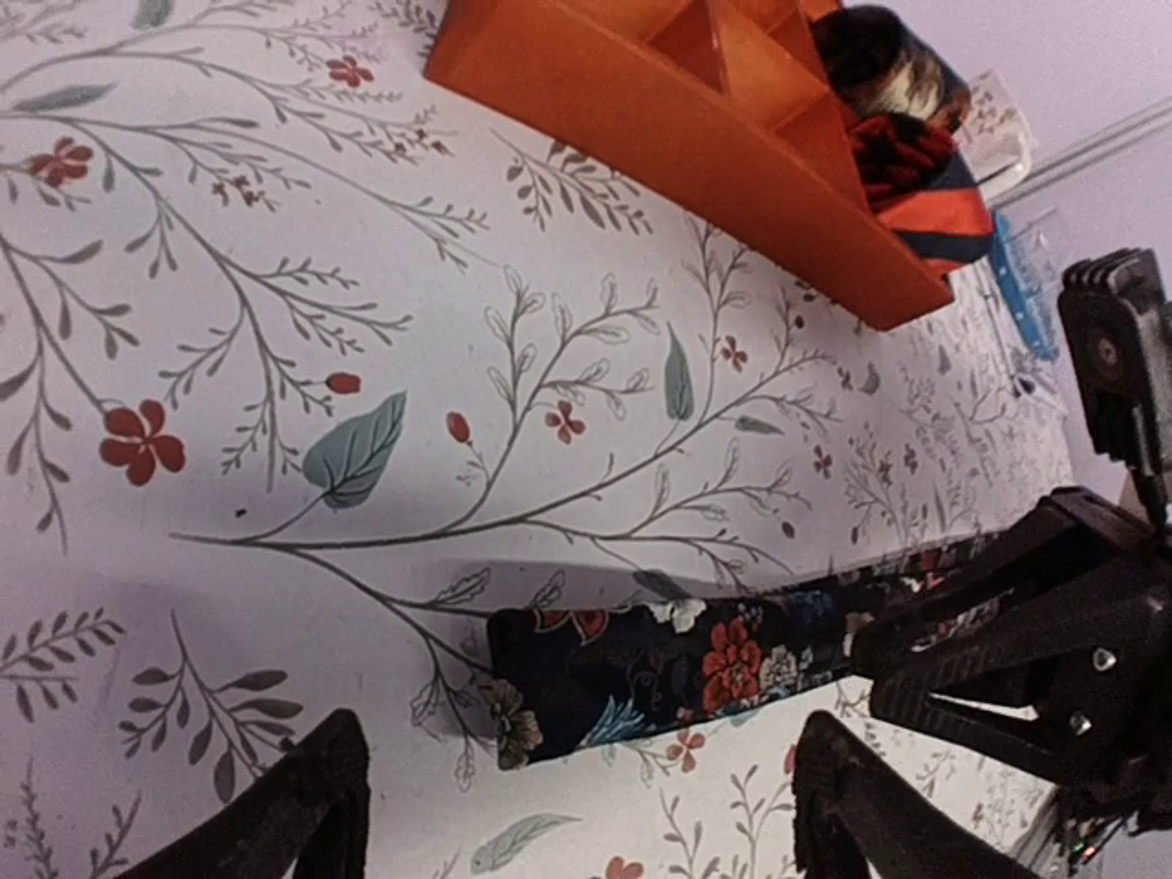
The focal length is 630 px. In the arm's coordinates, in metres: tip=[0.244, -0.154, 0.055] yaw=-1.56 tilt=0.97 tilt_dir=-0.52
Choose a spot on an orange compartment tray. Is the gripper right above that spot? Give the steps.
Orange compartment tray: pixel (702, 99)
Spot straight below the gripper: (453, 715)
Offset right in the image ≈ 0.051 m
Offset up in the image ≈ 0.180 m
Image right, in the arm's axes = (cos(yaw), sin(yaw)) = (cos(-1.56), sin(-1.56)) = (0.011, -1.000)
Image up, in the arm's axes = (-sin(yaw), cos(yaw)) = (1.000, 0.011)
Move = offset right × image right + offset up × image up = 0.051 × (0.011, -1.000) + 0.180 × (1.000, 0.011) = (0.181, -0.049) m
New position = tip + move = (0.244, -0.154) + (0.181, -0.049) = (0.425, -0.203) m
Distance to move = √(0.181² + (-0.049)²) = 0.188 m
Lined up (within 0.02 m)? 0.188 ≥ 0.02, so no
